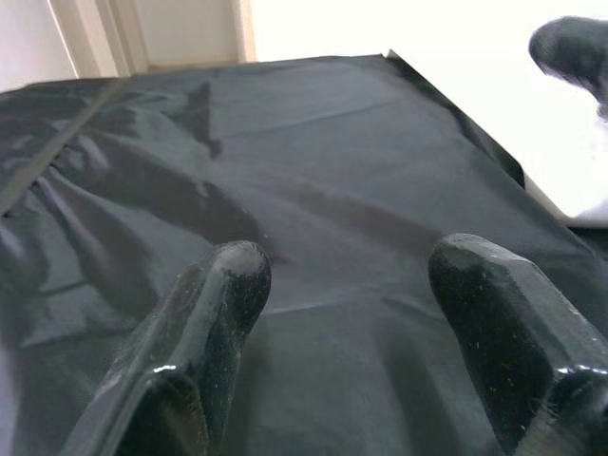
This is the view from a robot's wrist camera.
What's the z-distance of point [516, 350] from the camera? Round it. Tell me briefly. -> Estimated at 7 cm.
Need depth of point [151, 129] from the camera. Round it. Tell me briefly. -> 34 cm, roughly.
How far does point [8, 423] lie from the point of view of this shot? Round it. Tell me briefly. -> Roughly 12 cm.
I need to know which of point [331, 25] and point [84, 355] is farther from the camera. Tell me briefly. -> Point [331, 25] sits farther back.
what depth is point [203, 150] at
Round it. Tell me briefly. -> 30 cm.
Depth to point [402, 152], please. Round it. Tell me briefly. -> I'd say 28 cm.
